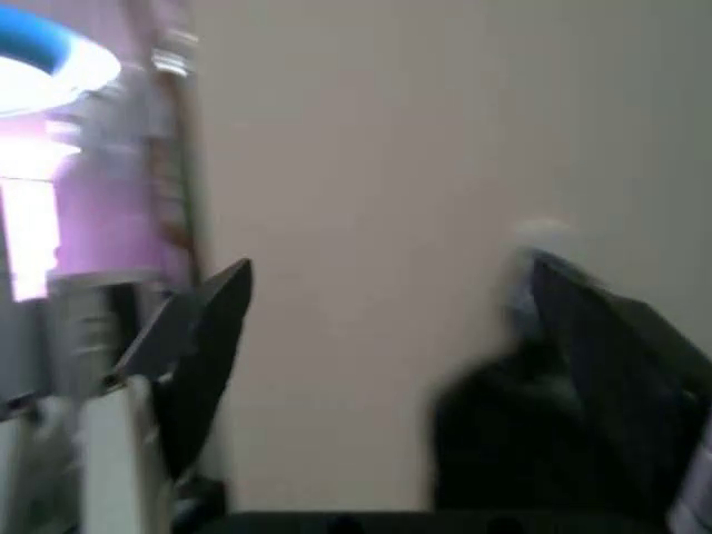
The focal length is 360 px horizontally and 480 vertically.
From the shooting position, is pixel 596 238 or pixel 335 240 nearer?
pixel 596 238

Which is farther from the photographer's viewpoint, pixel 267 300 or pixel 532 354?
pixel 267 300

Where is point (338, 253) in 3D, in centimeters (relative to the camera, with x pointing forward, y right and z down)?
(53.9, -2.0, -1.8)

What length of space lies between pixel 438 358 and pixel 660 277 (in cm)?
22.5

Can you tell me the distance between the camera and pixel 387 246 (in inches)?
19.15

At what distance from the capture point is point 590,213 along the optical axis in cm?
34.4

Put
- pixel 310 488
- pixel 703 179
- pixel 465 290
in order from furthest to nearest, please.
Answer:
pixel 310 488, pixel 465 290, pixel 703 179

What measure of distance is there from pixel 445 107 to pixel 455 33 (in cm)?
6.3

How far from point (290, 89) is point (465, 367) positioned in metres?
0.421

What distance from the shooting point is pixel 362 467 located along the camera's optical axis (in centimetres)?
52.2

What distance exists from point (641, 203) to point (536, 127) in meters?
0.108

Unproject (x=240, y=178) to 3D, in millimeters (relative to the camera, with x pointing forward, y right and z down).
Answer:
(680, -210, -129)

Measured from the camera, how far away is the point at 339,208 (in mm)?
535

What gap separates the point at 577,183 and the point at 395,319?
0.239 meters

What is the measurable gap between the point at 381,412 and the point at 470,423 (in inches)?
5.57

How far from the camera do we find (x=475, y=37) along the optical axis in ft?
1.330

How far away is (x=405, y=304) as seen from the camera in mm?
472

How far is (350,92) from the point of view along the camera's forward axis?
20.28 inches

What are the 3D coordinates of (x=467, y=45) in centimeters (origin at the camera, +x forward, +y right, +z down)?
(41.1, 13.3, -19.3)

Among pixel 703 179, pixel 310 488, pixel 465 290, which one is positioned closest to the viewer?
pixel 703 179

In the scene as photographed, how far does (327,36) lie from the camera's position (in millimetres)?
538

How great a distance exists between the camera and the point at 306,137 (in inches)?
22.54

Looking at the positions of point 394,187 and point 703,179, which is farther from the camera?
point 394,187
